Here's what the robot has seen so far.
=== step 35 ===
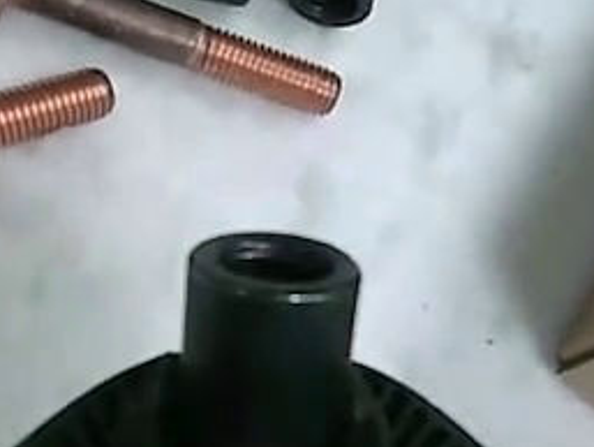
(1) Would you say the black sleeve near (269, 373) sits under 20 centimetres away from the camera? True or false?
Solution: True.
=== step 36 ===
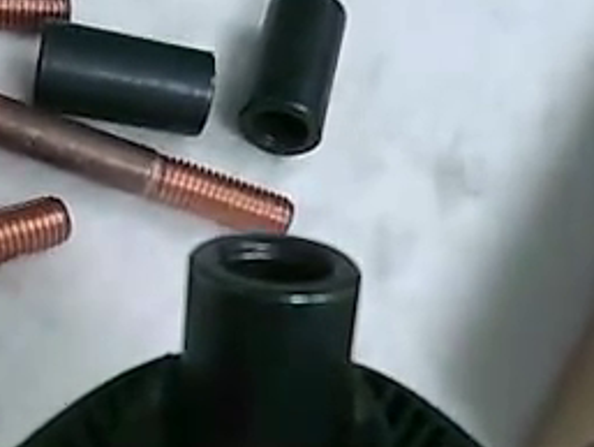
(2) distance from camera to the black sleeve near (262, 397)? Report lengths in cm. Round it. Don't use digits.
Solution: Eleven centimetres.
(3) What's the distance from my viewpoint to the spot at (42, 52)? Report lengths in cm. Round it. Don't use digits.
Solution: Twenty centimetres.
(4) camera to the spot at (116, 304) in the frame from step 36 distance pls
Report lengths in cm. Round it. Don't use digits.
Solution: Nineteen centimetres.
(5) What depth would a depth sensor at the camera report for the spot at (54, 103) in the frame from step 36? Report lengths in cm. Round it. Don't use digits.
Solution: Twenty centimetres.
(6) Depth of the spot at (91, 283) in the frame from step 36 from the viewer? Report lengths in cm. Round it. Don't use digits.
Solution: Nineteen centimetres.
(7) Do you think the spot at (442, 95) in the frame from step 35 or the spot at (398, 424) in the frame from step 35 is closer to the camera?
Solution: The spot at (398, 424) in the frame from step 35.
